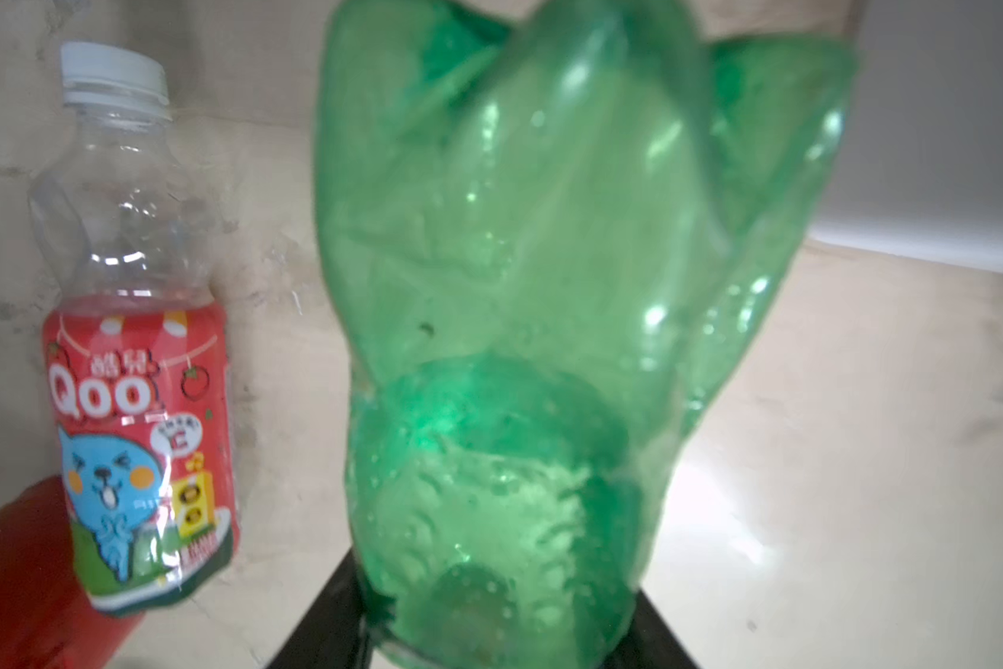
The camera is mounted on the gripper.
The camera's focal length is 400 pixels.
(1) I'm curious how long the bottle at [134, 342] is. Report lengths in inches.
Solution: Probably 7.9 inches.
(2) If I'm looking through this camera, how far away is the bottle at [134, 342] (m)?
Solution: Somewhere near 0.143 meters.
